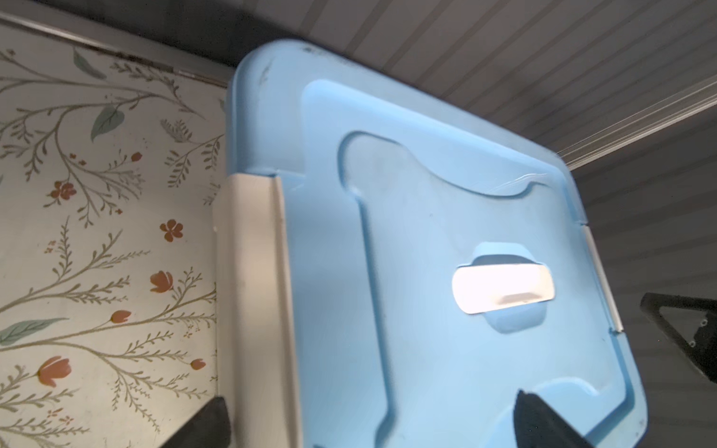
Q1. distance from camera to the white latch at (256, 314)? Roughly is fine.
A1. approx. 11 centimeters

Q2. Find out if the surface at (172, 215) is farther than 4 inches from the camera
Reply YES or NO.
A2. YES

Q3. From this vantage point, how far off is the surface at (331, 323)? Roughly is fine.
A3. approx. 13 centimeters

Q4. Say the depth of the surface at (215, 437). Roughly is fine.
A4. approx. 9 centimeters

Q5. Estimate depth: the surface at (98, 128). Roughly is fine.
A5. approx. 26 centimeters

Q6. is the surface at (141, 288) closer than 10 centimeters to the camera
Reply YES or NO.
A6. NO

